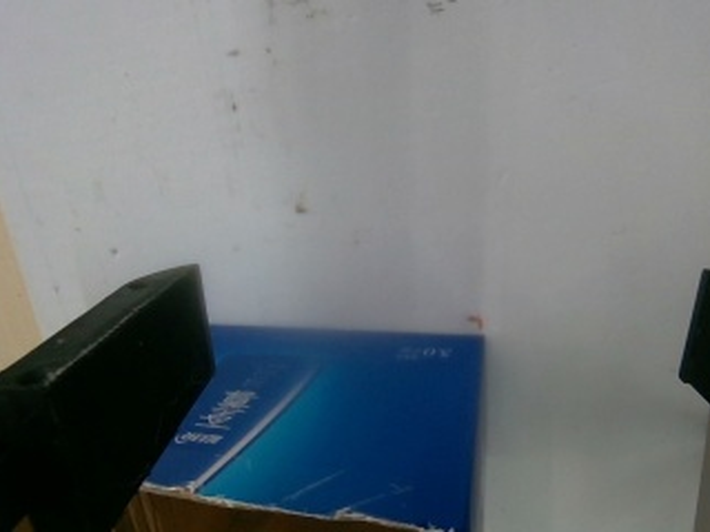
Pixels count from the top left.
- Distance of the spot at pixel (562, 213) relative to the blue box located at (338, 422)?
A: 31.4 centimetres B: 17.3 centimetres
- B
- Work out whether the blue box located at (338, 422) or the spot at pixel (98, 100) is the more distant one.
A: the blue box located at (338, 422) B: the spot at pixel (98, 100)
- B
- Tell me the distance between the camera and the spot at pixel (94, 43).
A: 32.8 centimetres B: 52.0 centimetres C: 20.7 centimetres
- A
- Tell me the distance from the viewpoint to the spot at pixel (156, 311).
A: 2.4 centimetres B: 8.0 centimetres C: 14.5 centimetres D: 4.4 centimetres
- B
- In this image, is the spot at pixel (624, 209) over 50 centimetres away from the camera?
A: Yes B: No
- B
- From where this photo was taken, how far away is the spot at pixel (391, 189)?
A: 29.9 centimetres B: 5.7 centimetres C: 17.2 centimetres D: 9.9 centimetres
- A
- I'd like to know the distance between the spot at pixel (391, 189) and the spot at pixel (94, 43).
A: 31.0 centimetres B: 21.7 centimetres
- B
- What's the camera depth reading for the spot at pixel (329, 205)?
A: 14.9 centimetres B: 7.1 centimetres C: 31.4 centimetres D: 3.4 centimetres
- C
